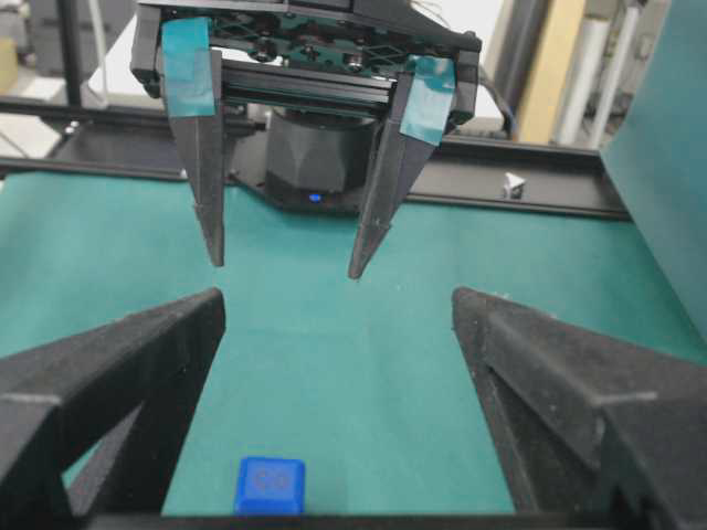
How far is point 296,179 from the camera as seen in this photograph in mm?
750

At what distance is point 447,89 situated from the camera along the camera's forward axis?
281 millimetres

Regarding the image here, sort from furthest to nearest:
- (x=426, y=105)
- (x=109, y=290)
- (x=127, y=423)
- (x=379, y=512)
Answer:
(x=109, y=290), (x=379, y=512), (x=426, y=105), (x=127, y=423)

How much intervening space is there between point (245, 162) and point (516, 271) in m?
0.312

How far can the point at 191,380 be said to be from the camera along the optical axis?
0.137 m

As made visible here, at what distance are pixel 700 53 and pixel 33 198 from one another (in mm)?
676

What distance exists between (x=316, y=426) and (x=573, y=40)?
1872mm

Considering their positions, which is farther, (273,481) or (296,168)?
(296,168)

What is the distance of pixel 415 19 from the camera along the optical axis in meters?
0.265

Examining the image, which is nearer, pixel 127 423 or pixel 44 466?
pixel 44 466

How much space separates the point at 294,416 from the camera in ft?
1.693

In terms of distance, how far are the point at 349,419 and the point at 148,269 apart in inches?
9.38

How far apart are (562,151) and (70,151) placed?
0.589 metres

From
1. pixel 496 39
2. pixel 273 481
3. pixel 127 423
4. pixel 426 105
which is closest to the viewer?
pixel 127 423

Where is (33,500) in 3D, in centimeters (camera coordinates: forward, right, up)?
(7.9, -3.5, -2.5)

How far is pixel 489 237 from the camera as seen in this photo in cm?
74.7

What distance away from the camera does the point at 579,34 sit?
212.0 cm

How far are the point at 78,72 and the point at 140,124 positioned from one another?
0.304 feet

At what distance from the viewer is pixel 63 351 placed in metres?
0.107

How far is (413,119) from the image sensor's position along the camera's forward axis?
0.280 meters

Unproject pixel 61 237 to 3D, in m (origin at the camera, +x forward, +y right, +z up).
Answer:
(0.655, -0.262, 0.034)

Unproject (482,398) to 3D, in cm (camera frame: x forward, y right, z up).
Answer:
(13.8, 2.6, -2.4)

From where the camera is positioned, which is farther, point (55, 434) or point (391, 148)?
point (391, 148)
